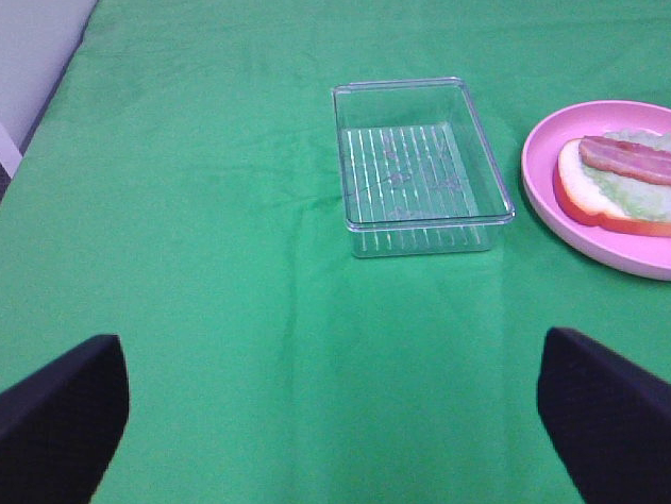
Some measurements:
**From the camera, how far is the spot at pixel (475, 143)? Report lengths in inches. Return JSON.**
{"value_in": 19.1}

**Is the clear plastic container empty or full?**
Empty

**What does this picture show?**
A clear plastic container sits on a green surface, with part of a pink plate holding bread with a bacon-like strip on top at the right edge.

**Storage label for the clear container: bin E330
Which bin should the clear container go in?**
The clear container should go in bin E330.

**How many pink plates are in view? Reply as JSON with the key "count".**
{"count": 1}

